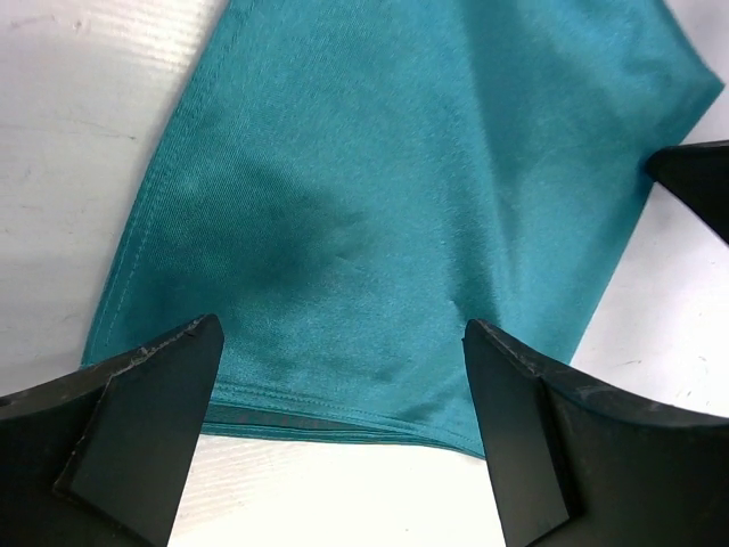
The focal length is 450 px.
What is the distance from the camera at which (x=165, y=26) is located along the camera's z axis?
0.127 meters

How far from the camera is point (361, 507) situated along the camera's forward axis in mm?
242

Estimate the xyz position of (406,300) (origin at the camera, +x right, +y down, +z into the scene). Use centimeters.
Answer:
(2.3, 1.0, 20.4)

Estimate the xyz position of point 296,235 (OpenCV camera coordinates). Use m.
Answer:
(-0.022, -0.016, 0.168)

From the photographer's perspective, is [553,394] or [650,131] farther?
[650,131]

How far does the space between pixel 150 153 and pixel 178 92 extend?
0.066 feet

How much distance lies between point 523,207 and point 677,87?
11.6cm

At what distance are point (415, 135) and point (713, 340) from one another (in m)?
0.372

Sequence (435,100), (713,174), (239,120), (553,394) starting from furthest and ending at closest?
(713,174) → (435,100) → (239,120) → (553,394)

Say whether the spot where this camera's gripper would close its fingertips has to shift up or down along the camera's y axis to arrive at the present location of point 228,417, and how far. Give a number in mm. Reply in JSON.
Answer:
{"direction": "down", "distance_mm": 40}

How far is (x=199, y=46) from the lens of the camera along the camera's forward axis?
13.2cm

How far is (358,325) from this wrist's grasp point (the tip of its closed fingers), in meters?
0.047

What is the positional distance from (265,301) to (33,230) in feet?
0.251

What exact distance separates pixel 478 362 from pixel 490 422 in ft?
0.059

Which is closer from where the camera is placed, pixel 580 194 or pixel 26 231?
pixel 26 231

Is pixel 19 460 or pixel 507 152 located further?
pixel 507 152

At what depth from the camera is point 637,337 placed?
32.0 cm

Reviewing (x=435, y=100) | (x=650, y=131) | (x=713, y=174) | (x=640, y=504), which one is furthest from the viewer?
(x=650, y=131)

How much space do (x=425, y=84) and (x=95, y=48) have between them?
0.109 m

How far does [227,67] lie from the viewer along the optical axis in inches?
5.37

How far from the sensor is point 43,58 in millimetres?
117

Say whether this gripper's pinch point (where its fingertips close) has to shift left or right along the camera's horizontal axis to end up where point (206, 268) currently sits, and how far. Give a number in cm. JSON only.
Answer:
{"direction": "left", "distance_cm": 4.7}

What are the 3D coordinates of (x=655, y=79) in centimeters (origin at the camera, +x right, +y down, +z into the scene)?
(15.5, -10.3, 22.9)

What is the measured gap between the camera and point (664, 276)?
30.7 centimetres

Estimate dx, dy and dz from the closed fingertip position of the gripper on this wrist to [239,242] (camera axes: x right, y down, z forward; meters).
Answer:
(-0.036, -0.029, 0.009)

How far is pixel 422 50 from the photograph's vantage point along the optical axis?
0.536ft

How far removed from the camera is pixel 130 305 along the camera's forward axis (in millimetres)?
149
